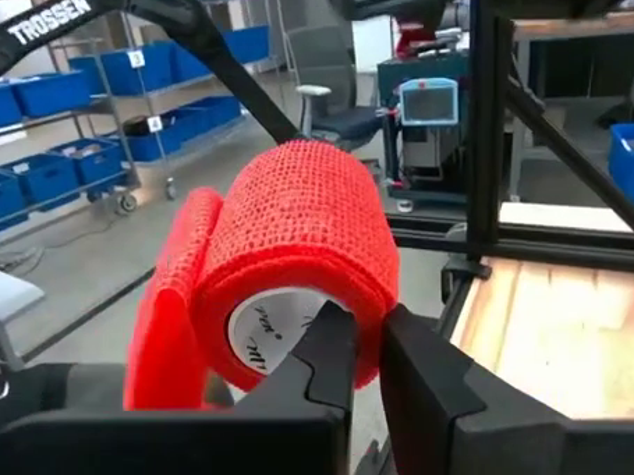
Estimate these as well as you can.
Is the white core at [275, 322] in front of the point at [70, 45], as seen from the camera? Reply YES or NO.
YES
